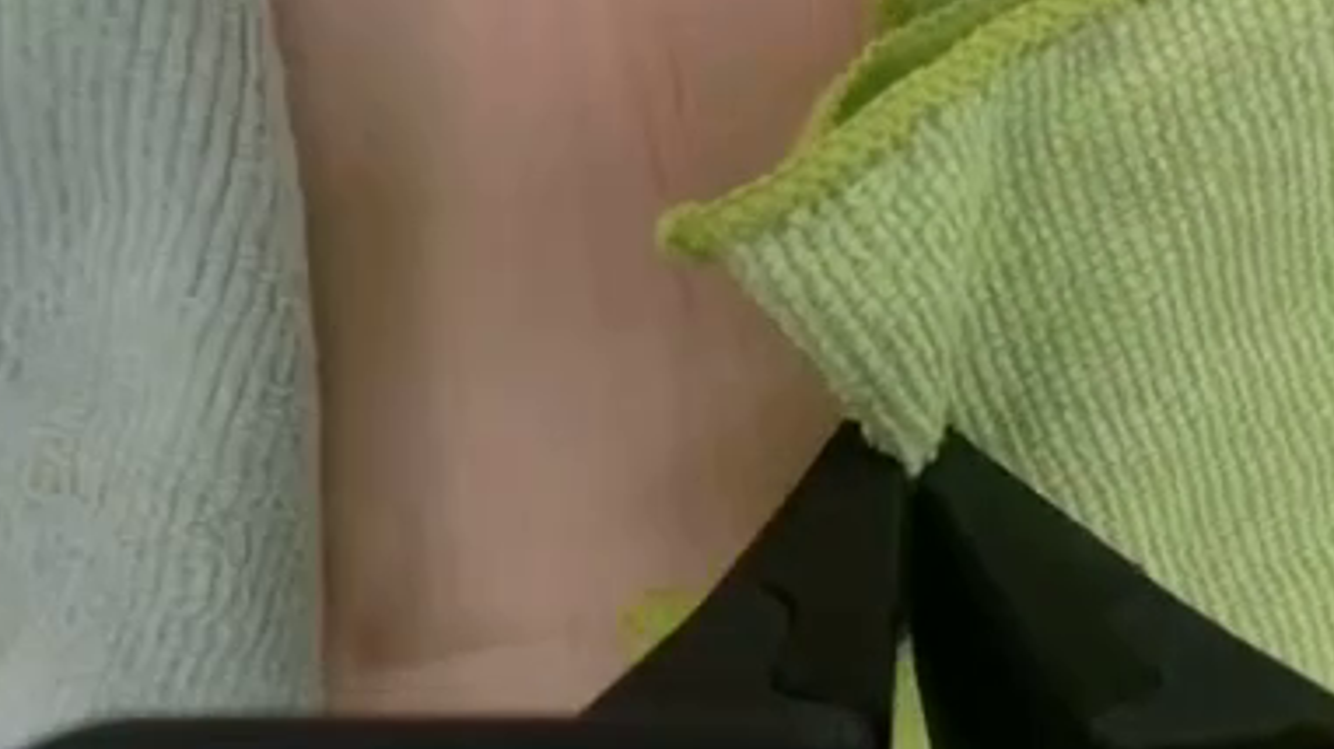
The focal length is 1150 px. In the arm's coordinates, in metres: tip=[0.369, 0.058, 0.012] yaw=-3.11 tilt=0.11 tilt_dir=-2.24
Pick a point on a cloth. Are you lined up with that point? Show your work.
Cloth: at (8, 428)
Going straight down, the gripper lands at: (914, 443)
Error right in the image ≈ -0.088 m
Error up in the image ≈ 0.005 m
Image right, in the arm's axes = (cos(yaw), sin(yaw)) = (cos(-3.11), sin(-3.11)) = (-1.000, -0.032)
Image up, in the arm's axes = (-sin(yaw), cos(yaw)) = (0.032, -1.000)
Move = error right × image right + error up × image up = -0.088 × (-1.000, -0.032) + 0.005 × (0.032, -1.000) = (0.088, -0.002) m
Goal = tip + move = (0.369, 0.058) + (0.088, -0.002) = (0.457, 0.056) m
Length of the move = √(0.088² + (-0.002)²) = 0.088 m
Lined up (within 0.02 m)? 0.088 ≥ 0.02, so no
